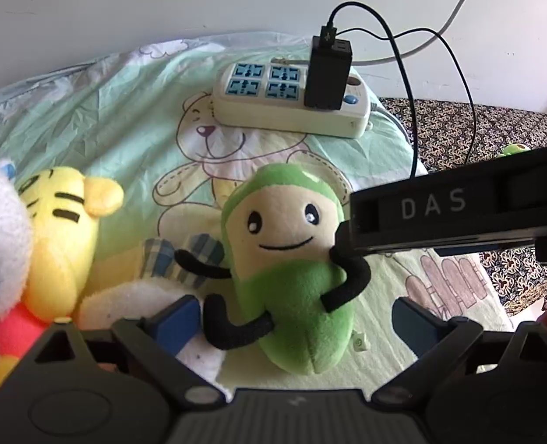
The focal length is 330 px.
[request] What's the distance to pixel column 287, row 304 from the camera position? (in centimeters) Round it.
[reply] Pixel column 287, row 304 sits about 16 centimeters away.
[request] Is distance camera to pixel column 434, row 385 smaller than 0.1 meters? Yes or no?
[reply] yes
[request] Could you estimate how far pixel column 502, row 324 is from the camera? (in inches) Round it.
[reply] Approximately 9 inches.
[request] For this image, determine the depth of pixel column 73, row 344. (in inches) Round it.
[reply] That's 3 inches.
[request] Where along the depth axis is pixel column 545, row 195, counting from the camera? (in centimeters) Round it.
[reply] I'd say 6 centimeters.
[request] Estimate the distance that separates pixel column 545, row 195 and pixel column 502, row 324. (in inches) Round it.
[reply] They're about 9 inches apart.
